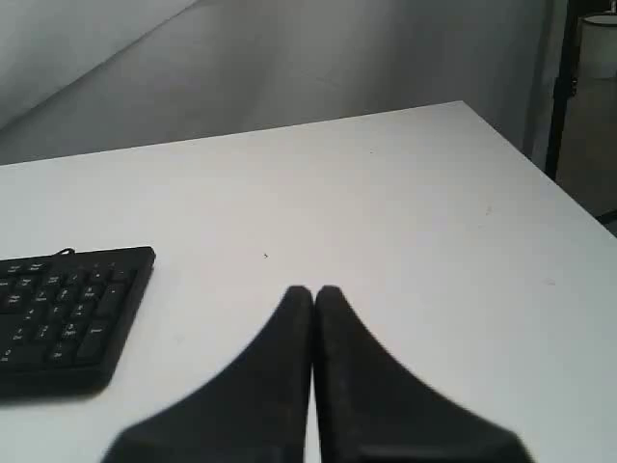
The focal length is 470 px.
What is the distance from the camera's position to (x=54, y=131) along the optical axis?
2.586 feet

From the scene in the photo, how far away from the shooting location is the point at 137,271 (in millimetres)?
369

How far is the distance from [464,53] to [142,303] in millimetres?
656

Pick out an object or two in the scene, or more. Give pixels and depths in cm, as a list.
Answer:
- dark metal stand (559,87): 76.6 cm

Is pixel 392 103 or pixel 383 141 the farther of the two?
pixel 392 103

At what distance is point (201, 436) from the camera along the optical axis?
0.05 metres

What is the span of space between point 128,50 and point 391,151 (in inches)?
18.02

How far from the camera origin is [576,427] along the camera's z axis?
0.817ft

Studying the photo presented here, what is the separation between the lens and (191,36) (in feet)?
2.40

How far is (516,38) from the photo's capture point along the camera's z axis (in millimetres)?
776

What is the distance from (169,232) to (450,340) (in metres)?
0.27

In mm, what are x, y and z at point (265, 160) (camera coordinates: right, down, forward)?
(-48, -61, 545)

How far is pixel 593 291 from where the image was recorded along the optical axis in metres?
0.33

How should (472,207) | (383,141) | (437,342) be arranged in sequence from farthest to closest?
(383,141) → (472,207) → (437,342)

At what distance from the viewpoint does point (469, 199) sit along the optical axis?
43.6 centimetres

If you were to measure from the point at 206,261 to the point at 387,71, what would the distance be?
1.713 feet

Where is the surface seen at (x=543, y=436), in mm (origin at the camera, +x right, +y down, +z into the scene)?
(121, 115, 247)

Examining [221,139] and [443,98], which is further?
[443,98]
